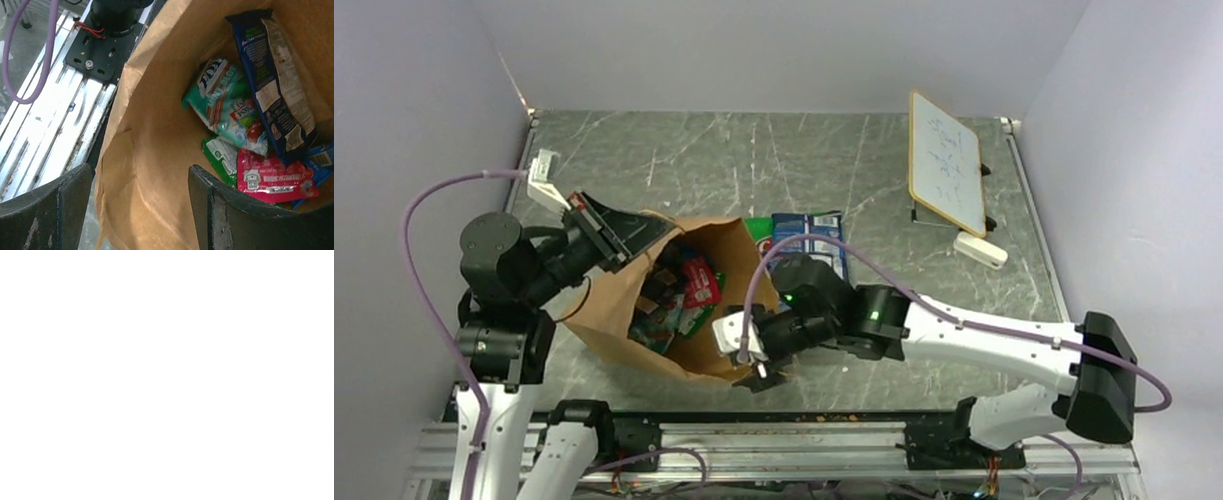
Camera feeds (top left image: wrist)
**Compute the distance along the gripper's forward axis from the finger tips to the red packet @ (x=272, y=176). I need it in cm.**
6.4 cm

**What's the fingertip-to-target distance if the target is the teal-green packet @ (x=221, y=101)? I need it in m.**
0.196 m

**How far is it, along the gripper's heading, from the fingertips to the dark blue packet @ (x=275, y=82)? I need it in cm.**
15.1 cm

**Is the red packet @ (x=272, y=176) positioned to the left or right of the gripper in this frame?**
Right

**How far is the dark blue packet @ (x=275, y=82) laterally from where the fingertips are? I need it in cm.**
Right: 15.6 cm

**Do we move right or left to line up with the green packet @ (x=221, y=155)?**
Right

